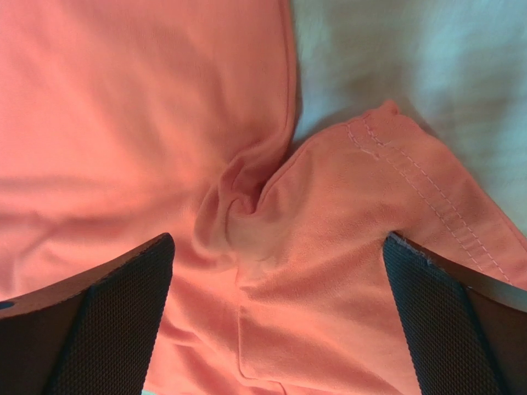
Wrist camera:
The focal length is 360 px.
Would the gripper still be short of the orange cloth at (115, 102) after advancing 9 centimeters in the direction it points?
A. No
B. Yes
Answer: A.
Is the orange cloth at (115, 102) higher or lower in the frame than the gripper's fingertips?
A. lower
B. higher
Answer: B.
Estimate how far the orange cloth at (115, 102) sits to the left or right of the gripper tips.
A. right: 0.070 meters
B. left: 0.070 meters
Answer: B.
